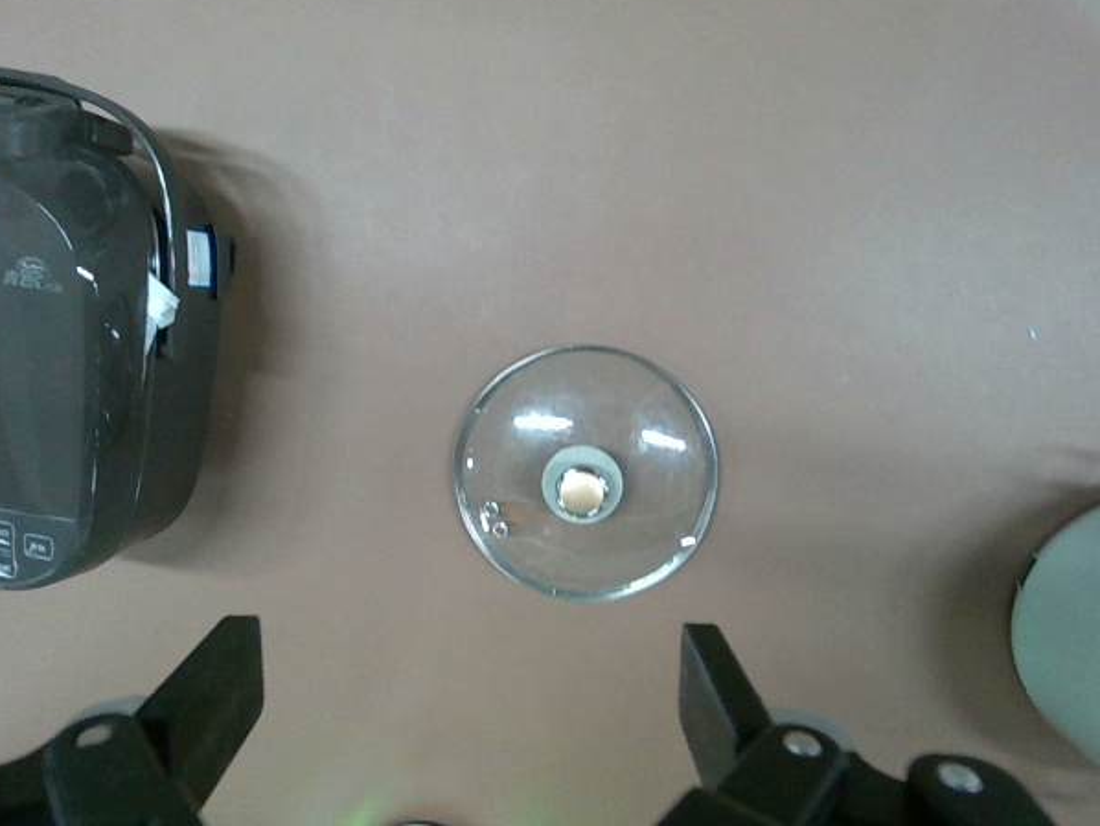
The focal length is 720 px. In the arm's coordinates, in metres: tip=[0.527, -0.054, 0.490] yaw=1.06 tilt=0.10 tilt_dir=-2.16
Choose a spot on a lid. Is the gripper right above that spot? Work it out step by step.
Lid: at (585, 473)
Where the gripper would land: (560, 416)
Offset right in the image ≈ 0.022 m
Offset up in the image ≈ -0.044 m
Image right, in the arm's axes = (cos(yaw), sin(yaw)) = (cos(1.06), sin(1.06)) = (0.489, 0.872)
Image up, in the arm's axes = (-sin(yaw), cos(yaw)) = (-0.872, 0.489)
Move = offset right × image right + offset up × image up = 0.022 × (0.489, 0.872) + (-0.044) × (-0.872, 0.489) = (0.049, -0.002) m
Target = tip + move = (0.527, -0.054) + (0.049, -0.002) = (0.576, -0.056) m
Length of the move = √(0.049² + (-0.002)²) = 0.049 m
Lined up (within 0.02 m)? 0.049 ≥ 0.02, so no
